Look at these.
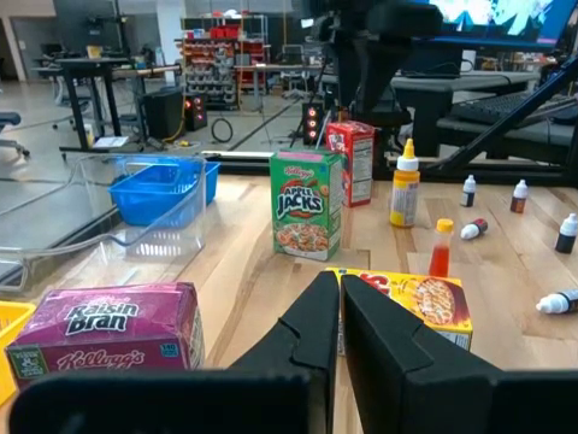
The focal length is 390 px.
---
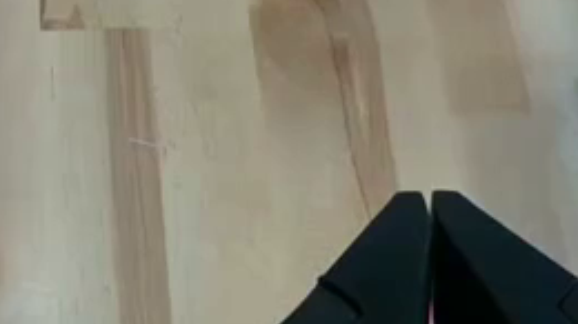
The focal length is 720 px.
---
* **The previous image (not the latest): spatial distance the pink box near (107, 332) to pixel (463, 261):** 0.43 metres.
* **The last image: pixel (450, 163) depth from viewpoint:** 0.33 metres.
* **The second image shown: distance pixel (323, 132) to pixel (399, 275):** 0.25 metres.
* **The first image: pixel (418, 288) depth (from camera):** 0.31 metres.
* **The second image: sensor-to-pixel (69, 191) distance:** 0.29 metres.
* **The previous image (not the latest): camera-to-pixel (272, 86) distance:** 3.96 metres.
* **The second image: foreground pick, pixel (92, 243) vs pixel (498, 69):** Pixel (92, 243).
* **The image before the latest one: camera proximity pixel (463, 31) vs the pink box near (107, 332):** The pink box near (107, 332).
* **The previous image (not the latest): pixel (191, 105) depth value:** 3.66 metres.
